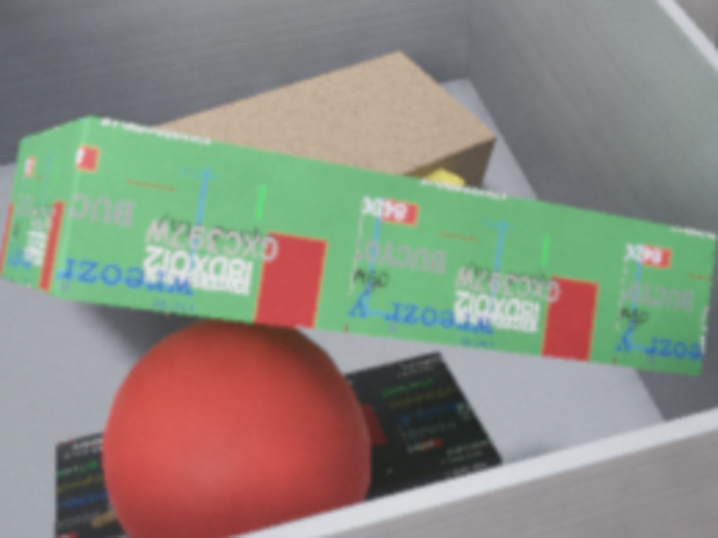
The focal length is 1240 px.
dist the box near column 346, row 249 to point column 526, row 481: 2.9 in
point column 597, row 84 rearward offset from point column 37, row 142: 5.3 in
the box near column 346, row 249 depth estimate: 11.9 in
lens-to-point column 669, row 51 distance: 15.7 in
